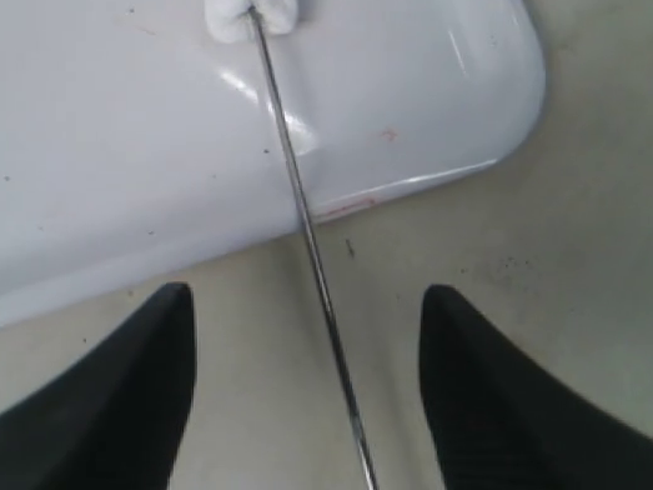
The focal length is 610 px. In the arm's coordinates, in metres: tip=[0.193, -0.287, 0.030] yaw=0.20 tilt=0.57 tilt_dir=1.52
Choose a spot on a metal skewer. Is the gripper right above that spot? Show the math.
Metal skewer: pixel (309, 230)
Spot straight below the gripper: (288, 317)
Gap right in the picture: about 0.004 m
Gap up in the picture: about 0.022 m
Picture right, in the arm's axes = (cos(yaw), sin(yaw)) = (cos(0.20), sin(0.20)) = (0.980, 0.199)
Picture up, in the arm's axes = (-sin(yaw), cos(yaw)) = (-0.199, 0.980)
Move = gap right * picture right + gap up * picture up = 0.004 * (0.980, 0.199) + 0.022 * (-0.199, 0.980) = (0.000, 0.022) m
New position = tip + move = (0.193, -0.287) + (0.000, 0.022) = (0.193, -0.265) m
Length of the move = sqrt(0.000^2 + 0.022^2) = 0.022 m
Lined up (within 0.02 m)? 0.022 >= 0.02, so no
